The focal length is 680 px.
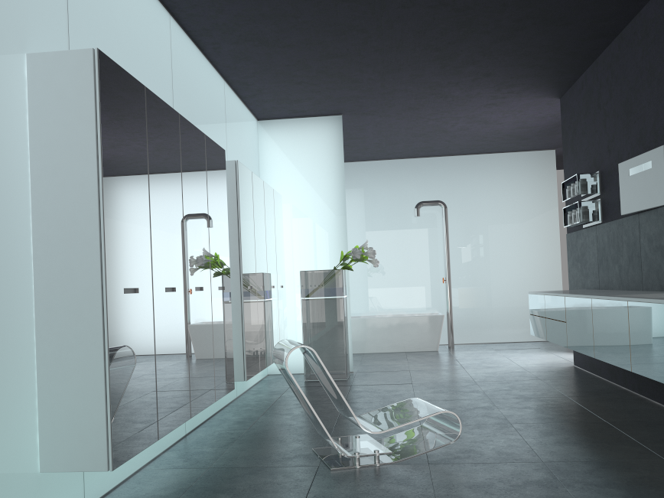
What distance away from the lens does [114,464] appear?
3.49 meters

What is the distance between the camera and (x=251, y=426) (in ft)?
20.5

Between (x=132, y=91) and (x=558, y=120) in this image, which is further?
(x=558, y=120)

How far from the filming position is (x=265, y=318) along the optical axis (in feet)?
25.7

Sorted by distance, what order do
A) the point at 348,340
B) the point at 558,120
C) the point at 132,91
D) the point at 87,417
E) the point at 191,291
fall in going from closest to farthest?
the point at 87,417 < the point at 132,91 < the point at 191,291 < the point at 348,340 < the point at 558,120

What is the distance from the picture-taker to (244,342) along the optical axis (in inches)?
265

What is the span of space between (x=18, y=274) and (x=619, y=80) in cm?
634

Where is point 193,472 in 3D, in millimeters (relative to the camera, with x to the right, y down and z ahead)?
(-977, 1572, 4720)

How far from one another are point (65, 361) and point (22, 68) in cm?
156

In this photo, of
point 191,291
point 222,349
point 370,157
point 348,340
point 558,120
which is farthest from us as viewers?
point 370,157

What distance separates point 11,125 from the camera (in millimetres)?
3437

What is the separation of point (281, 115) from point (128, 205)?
20.8ft

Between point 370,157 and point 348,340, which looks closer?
point 348,340

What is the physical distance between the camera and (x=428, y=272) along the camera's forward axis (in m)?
13.6

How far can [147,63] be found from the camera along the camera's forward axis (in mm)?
5500

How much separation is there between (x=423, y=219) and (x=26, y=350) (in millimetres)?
10823

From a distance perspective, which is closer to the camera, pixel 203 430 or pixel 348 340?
pixel 203 430

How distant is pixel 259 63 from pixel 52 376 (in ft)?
16.3

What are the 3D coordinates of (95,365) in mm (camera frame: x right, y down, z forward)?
(-1232, 605, 3503)

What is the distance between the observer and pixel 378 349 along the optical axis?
1244cm

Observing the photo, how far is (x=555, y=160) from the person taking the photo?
13.5 metres

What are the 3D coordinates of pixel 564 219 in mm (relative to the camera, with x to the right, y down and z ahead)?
(3004, -373, 8790)

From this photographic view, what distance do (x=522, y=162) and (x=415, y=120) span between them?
385 centimetres
